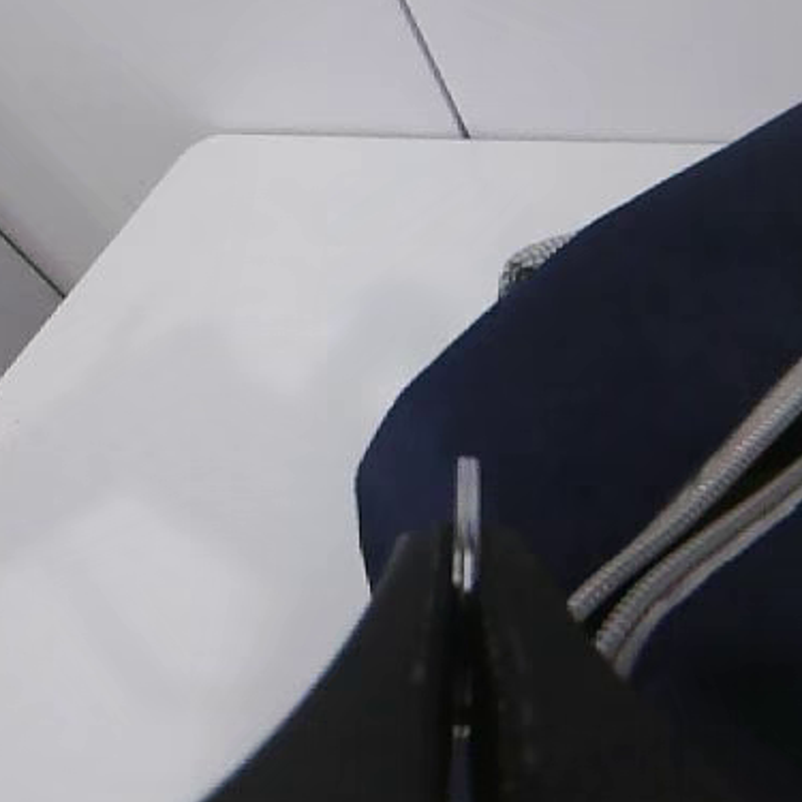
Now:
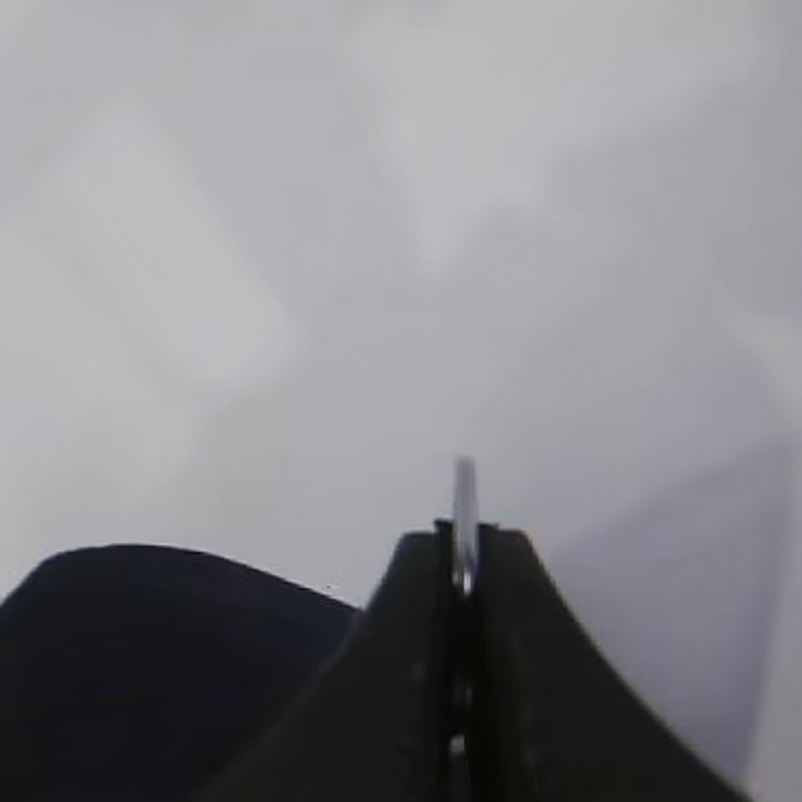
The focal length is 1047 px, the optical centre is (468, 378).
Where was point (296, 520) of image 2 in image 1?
hidden
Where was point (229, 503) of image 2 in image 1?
hidden
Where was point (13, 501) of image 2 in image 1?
[283, 526]
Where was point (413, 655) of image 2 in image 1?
on the gripper
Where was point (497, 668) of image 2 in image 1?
on the gripper
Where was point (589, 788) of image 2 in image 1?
on the gripper
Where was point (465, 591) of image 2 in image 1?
on the gripper
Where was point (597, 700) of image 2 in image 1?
on the gripper
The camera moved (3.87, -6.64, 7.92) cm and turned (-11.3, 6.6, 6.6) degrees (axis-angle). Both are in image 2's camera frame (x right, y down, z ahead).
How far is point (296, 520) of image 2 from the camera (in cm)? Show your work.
Same point in image 1: hidden, so can't triangulate
Depth: about 38.6 cm
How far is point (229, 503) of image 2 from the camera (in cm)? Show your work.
Same point in image 1: hidden, so can't triangulate
Depth: about 39.9 cm
